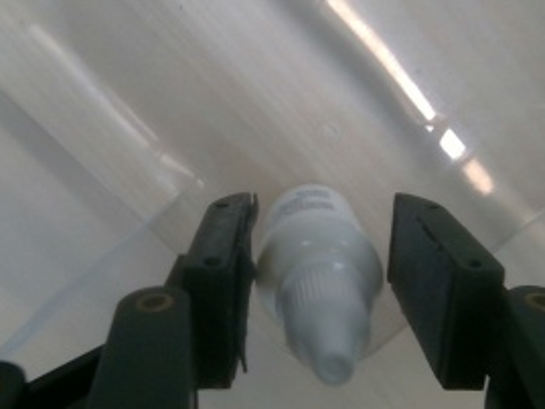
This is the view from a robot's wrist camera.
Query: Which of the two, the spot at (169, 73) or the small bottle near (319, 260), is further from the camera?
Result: The spot at (169, 73)
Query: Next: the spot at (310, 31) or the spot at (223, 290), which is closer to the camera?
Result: The spot at (223, 290)
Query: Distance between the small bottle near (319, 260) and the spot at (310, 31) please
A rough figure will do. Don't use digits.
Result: Nine centimetres
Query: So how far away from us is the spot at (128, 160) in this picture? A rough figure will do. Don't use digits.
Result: Fifteen centimetres
